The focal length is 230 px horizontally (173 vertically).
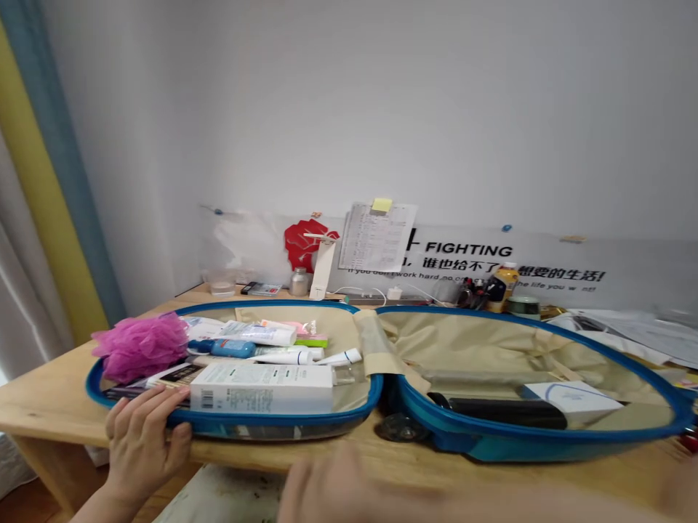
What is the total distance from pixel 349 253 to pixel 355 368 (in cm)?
53.2

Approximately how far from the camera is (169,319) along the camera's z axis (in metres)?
0.355

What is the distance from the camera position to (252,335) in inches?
15.79

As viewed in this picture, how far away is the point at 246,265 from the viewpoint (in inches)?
35.63

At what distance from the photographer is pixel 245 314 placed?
0.488 m

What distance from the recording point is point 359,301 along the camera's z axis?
2.676 feet

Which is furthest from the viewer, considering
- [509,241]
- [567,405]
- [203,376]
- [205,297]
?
[509,241]

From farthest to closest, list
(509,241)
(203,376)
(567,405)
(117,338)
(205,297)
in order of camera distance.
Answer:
1. (509,241)
2. (205,297)
3. (567,405)
4. (117,338)
5. (203,376)

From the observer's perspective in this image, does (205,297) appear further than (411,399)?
Yes

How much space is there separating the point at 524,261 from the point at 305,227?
2.489ft

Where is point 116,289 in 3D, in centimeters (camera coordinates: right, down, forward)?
(-78.1, 12.2, 68.1)

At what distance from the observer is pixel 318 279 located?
80.3cm

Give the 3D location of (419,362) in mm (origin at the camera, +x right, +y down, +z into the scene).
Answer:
(152, 293, 518)

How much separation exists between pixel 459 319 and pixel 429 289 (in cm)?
30.3

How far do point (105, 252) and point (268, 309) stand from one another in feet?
1.999

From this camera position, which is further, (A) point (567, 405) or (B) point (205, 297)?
(B) point (205, 297)

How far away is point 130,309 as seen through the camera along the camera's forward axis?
2.355ft

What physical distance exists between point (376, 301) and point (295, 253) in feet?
1.203

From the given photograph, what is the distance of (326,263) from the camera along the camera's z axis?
2.607 ft

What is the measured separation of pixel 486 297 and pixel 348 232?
54.9 cm

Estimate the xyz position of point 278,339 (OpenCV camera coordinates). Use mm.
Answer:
(-128, 186, 393)

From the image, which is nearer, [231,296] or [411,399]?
[411,399]

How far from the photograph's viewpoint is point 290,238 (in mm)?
802
